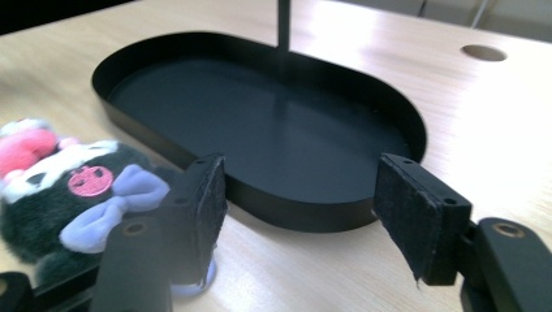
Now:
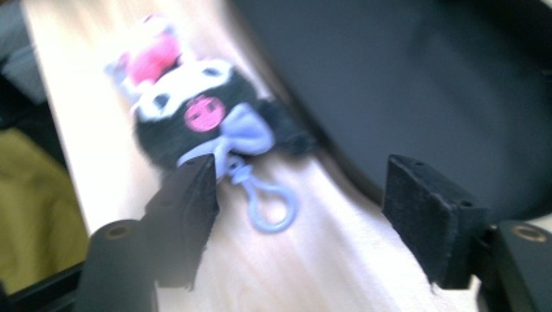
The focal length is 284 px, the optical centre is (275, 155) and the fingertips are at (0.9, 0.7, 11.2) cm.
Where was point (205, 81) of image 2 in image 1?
[89, 153]
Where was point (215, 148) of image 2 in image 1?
[108, 207]
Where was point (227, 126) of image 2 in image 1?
[119, 185]
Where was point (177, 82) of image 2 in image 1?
[57, 159]
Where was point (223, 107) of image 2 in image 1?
[111, 172]
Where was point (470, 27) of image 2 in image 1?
[311, 94]
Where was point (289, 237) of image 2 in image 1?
[214, 292]
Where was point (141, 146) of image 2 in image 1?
[5, 234]
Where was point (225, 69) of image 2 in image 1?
[111, 144]
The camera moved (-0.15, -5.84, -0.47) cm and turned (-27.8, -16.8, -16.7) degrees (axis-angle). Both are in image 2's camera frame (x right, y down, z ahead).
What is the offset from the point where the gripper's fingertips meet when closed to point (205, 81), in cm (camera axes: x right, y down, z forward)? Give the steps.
Same point in image 1: (89, 153)
Lens distortion: small
Without the rotation = (89, 153) rotated by (27.8, 16.8, 16.7) degrees = (200, -32)
Shift in y = -32 − 81 = -113 px
Pixels from centre = -32 − 155 = -187 px
Depth = (focal length × move down − pixels from centre × move ahead) / shift = (284 × (-5.84) − (-187) × (-0.47)) / (-113) = (-1658.56 − 87.89) / (-113) = -1746.45 / (-113) = 15.5 cm
Right of the camera = (x − centre x) × depth / focal length = (205 − 275) × 15.5 / 284 = -3.8 cm
Down from the camera = (y − centre y) × depth / focal length = (81 − 155) × 15.5 / 284 = -4.0 cm
Offset = (right, down, depth) − fingertips = (-3.8, -4.0, 15.5) − (0.9, 0.7, 11.2) = (-4.7, -4.7, 4.3) cm
Between the fingers? no
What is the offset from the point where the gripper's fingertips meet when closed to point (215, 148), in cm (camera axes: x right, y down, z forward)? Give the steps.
Same point in image 1: (108, 207)
Lens distortion: small
Without the rotation = (108, 207) rotated by (27.8, 16.8, 16.7) degrees = (212, 32)
Shift in y = 32 − 148 = -116 px
Pixels from centre = 32 − 155 = -123 px
Depth = (focal length × move down − pixels from centre × move ahead) / shift = (284 × (-5.84) − (-123) × (-0.47)) / (-116) = (-1658.56 − 57.81) / (-116) = -1716.37 / (-116) = 14.8 cm
Right of the camera = (x − centre x) × depth / focal length = (215 − 275) × 14.8 / 284 = -3.1 cm
Down from the camera = (y − centre y) × depth / focal length = (148 − 155) × 14.8 / 284 = -0.4 cm
Offset = (right, down, depth) − fingertips = (-3.1, -0.4, 14.8) − (0.9, 0.7, 11.2) = (-4.0, -1.1, 3.6) cm
Between the fingers? no
